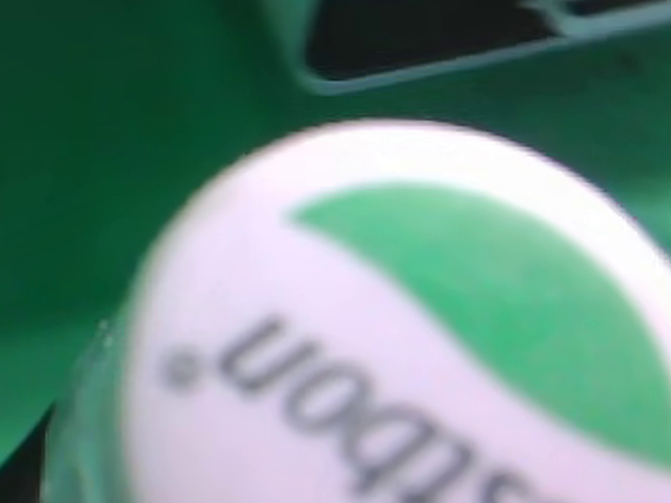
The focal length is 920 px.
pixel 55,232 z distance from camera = 44.1 cm
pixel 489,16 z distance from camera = 50.4 cm
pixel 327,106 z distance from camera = 50.8 cm
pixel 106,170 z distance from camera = 46.3 cm
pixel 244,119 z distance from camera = 49.4 cm
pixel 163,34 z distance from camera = 50.9 cm
